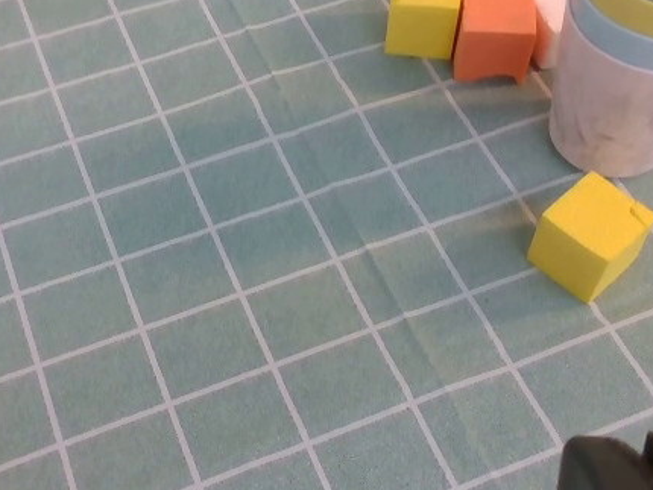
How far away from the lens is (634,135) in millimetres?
430

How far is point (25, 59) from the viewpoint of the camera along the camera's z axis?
514 mm

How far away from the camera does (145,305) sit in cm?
42.2

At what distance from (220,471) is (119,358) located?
7.1cm

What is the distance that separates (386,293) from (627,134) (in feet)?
0.43

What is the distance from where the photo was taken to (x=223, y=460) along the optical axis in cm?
38.0

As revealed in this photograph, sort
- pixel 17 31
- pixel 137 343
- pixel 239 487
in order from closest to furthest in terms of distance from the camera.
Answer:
1. pixel 239 487
2. pixel 137 343
3. pixel 17 31

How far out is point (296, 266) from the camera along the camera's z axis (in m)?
0.44

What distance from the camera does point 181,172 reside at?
469 mm

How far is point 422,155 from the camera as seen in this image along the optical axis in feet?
1.57

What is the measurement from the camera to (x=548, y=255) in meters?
0.42

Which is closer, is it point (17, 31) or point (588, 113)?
point (588, 113)

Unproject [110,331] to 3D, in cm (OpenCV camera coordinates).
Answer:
(-9.8, 3.9, 41.4)

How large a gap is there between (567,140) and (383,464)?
0.19 meters

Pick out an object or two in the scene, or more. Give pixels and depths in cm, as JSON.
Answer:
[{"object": "orange block", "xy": [494, 31], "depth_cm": 47.3}]

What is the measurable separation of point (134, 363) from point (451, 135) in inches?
7.96

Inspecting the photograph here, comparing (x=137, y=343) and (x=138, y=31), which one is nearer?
(x=137, y=343)

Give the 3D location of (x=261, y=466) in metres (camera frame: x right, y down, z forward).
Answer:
(-0.027, 0.092, 0.378)
